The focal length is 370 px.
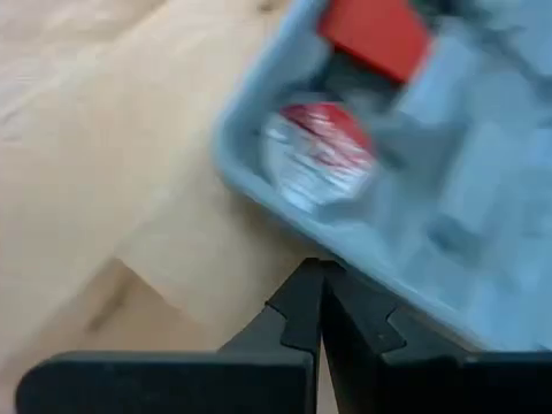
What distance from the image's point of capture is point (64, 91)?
4.10 inches

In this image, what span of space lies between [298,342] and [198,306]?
56 mm

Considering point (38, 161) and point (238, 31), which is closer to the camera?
point (38, 161)

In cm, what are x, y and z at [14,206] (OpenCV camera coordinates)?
(-6.8, 0.0, 9.7)

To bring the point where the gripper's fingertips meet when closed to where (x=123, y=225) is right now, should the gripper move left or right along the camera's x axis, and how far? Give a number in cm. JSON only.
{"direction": "left", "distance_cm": 5.5}

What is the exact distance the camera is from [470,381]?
1.36 inches

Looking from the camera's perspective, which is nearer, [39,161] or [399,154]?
[39,161]

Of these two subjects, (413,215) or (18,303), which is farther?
(413,215)

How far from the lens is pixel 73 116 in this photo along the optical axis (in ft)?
0.342

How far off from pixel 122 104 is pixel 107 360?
0.090 m

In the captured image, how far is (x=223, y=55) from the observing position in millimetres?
120

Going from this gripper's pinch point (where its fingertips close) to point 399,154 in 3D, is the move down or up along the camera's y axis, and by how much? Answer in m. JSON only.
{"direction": "up", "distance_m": 0.037}

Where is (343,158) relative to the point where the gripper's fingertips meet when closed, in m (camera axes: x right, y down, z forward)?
(0.008, -0.035, 0.001)

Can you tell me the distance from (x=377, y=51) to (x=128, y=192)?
0.286 feet

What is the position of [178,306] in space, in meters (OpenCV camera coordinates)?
(-0.028, 0.029, 0.107)

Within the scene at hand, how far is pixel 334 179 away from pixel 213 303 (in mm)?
51

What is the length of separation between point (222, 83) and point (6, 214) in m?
0.071

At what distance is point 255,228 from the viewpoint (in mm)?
117

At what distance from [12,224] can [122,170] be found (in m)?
0.031

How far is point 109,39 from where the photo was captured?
0.359ft

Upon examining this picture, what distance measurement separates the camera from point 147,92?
0.111 metres

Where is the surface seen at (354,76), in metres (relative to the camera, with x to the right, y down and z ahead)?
(0.025, -0.042, 0.118)

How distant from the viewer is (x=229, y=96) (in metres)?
0.119

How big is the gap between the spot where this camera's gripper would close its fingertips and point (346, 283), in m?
0.023

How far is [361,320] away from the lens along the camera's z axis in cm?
6.8
